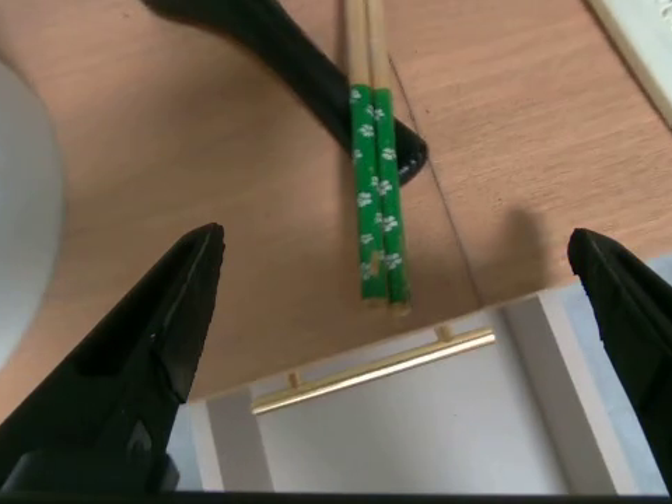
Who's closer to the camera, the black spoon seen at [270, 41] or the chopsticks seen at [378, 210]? The chopsticks
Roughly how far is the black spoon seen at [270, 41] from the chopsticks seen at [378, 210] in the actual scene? 3.2 inches
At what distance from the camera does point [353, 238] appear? 6.6 inches
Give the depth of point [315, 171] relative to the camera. 6.9 inches
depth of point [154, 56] 7.7 inches
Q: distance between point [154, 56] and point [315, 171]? 3.4 inches
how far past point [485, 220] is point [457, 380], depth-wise 15.0 inches
